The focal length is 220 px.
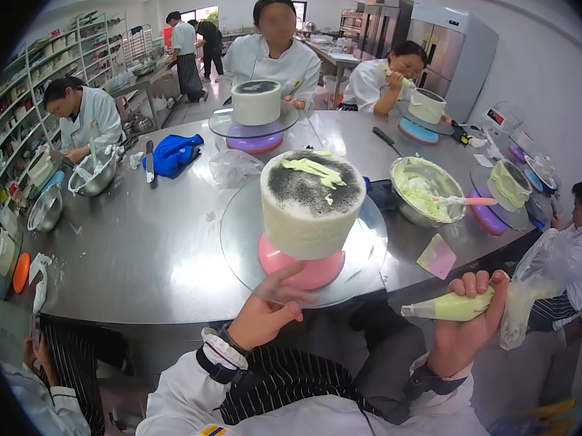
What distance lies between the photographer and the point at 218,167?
55.9cm

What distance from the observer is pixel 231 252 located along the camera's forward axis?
0.464 metres

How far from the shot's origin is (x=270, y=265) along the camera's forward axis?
424mm

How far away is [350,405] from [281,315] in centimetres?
24.4

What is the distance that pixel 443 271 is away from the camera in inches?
17.18

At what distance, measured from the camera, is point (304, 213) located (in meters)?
0.268

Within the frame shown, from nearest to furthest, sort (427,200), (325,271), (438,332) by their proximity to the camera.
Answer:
(438,332) < (325,271) < (427,200)

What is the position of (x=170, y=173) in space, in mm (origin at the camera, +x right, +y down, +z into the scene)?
(-371, -138, 601)

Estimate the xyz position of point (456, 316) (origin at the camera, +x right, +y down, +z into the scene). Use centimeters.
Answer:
(19.5, 11.7, 19.2)

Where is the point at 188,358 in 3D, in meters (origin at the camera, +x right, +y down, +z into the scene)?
(-0.174, 0.230, 0.288)

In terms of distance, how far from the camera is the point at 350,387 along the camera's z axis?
453mm

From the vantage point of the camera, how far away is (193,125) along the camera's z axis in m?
0.836

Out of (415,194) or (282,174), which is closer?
(282,174)

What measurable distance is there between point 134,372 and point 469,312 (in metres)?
1.573

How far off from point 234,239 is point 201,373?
29.2 centimetres

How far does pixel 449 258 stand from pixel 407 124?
0.669 metres

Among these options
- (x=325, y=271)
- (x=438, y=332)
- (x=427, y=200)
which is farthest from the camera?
(x=427, y=200)

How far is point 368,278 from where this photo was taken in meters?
0.432

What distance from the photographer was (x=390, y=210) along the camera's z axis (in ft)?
1.807

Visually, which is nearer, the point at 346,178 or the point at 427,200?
the point at 346,178

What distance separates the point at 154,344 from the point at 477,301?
1268 mm

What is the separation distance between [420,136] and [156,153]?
106.7 cm
